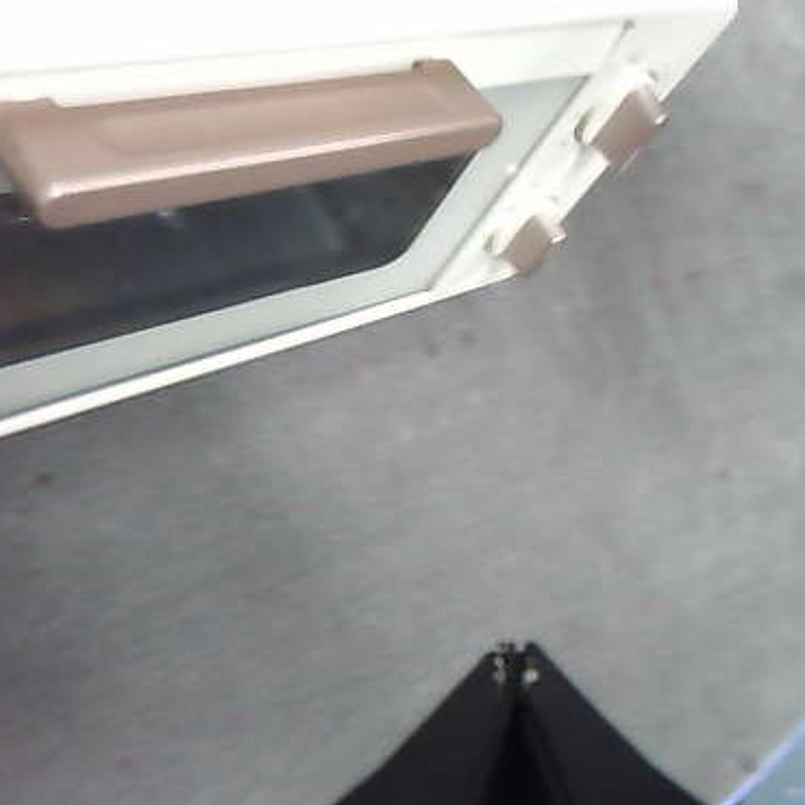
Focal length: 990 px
Along the gripper frame's vertical axis, how far is the oven at (216, 151) from where the gripper points? Give it in centimeters. Just the number. Count up as positive. Answer: 6.2
Tool tip moves 30 cm along its heading. Still short of the oven at (216, 151) afterwards? Answer: No
how far is the oven at (216, 151) off the gripper centerline, left or right? Give it in centimeters. Just the number. Count left as positive. Answer: 6.9
